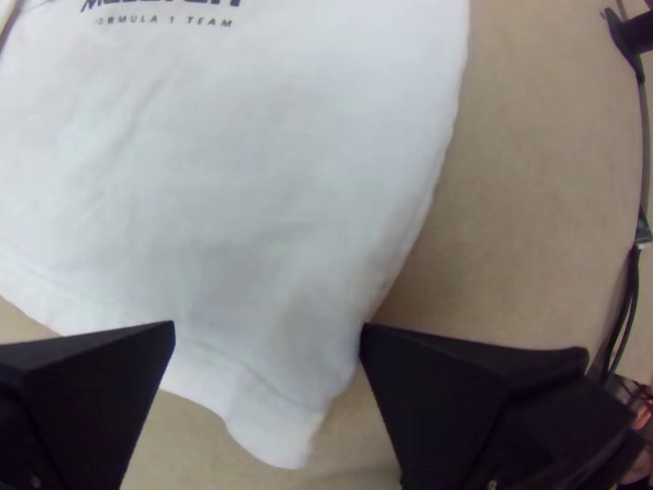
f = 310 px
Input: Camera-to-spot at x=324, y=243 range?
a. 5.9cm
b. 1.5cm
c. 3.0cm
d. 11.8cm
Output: d.
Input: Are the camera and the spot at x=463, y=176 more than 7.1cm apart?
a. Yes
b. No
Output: a.
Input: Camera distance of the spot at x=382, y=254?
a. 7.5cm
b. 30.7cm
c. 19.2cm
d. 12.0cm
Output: d.
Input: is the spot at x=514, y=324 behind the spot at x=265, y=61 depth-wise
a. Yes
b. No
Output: a.
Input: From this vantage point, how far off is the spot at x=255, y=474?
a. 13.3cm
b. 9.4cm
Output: a.
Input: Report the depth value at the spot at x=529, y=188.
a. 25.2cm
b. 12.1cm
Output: b.
